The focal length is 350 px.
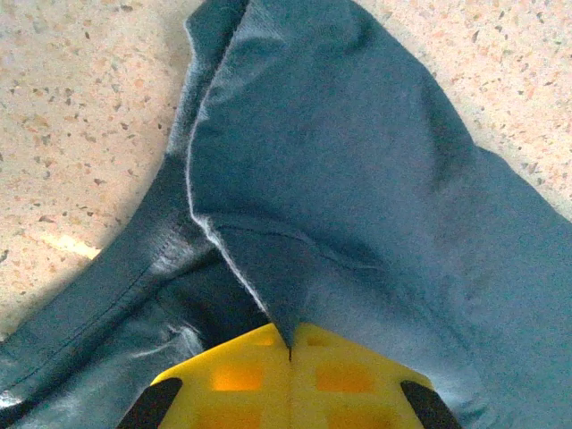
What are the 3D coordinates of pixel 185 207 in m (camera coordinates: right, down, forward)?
(-0.039, -0.002, 0.136)

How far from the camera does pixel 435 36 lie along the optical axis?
5.33 inches

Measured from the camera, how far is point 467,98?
0.148 metres

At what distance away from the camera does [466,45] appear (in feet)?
0.457

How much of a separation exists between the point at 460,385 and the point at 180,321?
6.27 inches

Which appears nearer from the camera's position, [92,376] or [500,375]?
[92,376]

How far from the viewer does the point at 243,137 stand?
0.427 feet

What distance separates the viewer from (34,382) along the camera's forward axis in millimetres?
150

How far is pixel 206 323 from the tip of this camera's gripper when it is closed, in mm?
68

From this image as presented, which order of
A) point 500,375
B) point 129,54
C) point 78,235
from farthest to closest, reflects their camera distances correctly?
point 500,375, point 78,235, point 129,54

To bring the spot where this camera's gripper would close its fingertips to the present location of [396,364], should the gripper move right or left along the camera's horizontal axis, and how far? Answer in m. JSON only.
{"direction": "right", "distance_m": 0.021}

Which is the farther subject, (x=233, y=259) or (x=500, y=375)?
(x=500, y=375)

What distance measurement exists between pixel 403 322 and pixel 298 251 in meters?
0.064

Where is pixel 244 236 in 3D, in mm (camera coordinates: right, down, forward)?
(-16, 8, 131)

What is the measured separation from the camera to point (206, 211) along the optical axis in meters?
0.133

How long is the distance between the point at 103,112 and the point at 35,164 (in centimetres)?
3.2

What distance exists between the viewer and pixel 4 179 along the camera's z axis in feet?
0.411

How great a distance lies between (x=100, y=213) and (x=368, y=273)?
115 millimetres

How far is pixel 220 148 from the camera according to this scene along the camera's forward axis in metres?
0.129

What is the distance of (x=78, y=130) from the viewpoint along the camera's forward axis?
0.406ft

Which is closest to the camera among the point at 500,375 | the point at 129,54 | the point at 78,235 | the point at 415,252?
the point at 129,54

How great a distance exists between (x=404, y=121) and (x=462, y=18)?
4.5cm

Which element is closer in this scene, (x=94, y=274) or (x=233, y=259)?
(x=233, y=259)

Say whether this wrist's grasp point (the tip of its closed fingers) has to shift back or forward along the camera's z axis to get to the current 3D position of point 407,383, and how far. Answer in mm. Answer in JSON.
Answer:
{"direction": "back", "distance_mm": 31}

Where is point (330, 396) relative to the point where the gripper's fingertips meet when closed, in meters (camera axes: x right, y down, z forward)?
(0.006, -0.003, -0.034)

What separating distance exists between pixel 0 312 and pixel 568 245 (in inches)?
10.92

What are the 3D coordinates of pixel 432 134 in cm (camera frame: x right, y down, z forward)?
(6.1, -3.3, 14.4)
